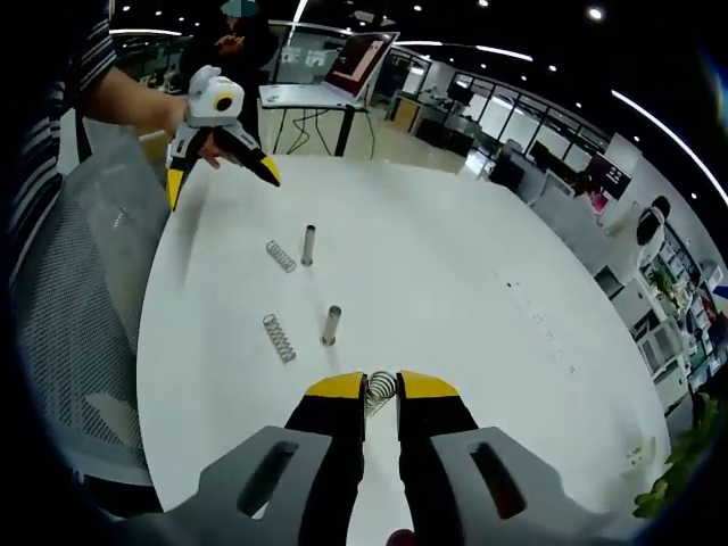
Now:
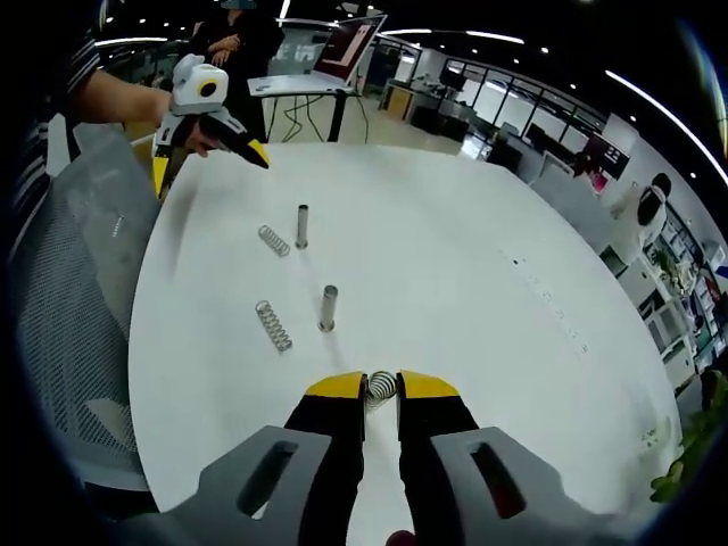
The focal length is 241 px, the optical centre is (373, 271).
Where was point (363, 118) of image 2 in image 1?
[370, 133]
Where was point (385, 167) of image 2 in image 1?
[389, 186]
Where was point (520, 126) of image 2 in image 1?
[524, 143]
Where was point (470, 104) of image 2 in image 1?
[476, 118]
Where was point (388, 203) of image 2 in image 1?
[390, 223]
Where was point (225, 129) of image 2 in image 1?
[239, 143]
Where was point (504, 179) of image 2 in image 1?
[505, 199]
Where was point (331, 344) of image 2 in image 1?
[332, 357]
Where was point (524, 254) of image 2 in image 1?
[519, 276]
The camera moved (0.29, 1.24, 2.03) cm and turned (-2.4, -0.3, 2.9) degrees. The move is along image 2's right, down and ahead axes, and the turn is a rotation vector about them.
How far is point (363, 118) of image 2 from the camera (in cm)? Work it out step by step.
Same point in image 1: (370, 133)
Lens distortion: too large to triangulate
Estimated depth ≈ 353.8 cm
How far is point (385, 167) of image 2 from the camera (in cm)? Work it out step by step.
Same point in image 1: (389, 186)
Lens distortion: small
Corrected for the turn = (389, 186) rotated by (2.4, 0.3, -2.9) degrees = (386, 174)
Parallax in y = 174 - 167 = 7 px, too small to triangulate
Estimated depth ≈ 52.6 cm
